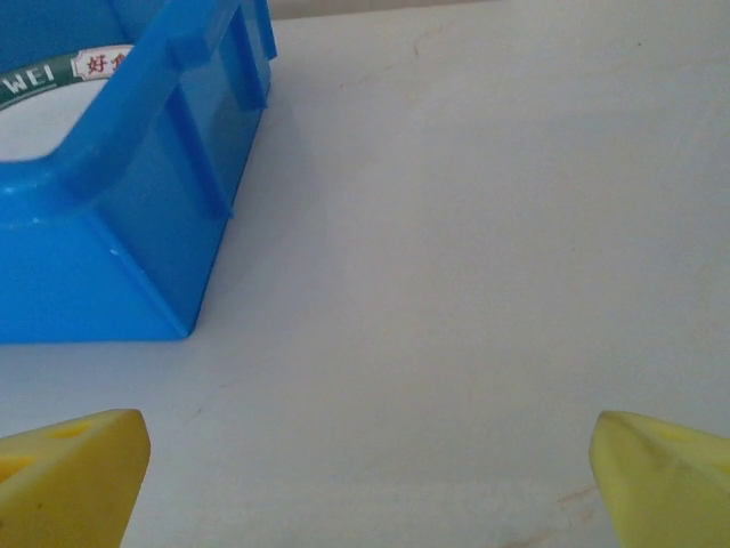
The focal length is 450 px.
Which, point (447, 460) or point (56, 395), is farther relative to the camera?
point (56, 395)

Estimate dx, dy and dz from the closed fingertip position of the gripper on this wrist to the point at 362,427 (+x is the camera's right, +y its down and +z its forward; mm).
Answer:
(-2, 20, 64)

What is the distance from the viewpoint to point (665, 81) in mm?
274

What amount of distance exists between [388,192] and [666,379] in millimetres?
145

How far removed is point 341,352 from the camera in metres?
0.178

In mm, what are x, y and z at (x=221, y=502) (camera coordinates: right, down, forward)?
(-46, 75, 146)

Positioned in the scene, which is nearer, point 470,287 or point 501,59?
point 470,287

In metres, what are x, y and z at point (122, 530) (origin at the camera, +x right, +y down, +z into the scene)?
(-0.047, 0.050, 0.087)

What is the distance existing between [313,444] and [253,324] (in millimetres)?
59

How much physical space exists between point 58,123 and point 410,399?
25.5 centimetres

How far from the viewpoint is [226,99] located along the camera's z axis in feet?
0.720

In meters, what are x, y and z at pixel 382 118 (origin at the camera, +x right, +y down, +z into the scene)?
(0.012, -0.096, 0.277)

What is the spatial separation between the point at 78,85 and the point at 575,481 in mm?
338

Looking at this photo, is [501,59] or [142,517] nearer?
[142,517]

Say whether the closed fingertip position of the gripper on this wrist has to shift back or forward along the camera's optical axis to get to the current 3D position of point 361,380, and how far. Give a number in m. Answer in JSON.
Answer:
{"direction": "forward", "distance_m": 0.075}

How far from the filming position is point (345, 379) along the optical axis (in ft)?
0.558

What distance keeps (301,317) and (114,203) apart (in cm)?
8.5

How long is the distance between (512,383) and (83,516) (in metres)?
0.134

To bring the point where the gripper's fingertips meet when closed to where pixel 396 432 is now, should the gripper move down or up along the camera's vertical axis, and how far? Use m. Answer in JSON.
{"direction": "down", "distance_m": 0.021}

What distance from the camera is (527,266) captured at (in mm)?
195

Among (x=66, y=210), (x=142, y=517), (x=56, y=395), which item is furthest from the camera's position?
(x=56, y=395)

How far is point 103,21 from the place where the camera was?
0.953 feet

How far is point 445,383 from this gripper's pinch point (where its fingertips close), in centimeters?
7.7

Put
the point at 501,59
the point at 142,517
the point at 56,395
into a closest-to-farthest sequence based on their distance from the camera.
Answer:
the point at 142,517 → the point at 56,395 → the point at 501,59

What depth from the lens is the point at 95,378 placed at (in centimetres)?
18.1

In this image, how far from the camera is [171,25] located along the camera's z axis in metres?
0.155

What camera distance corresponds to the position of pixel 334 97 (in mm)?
297
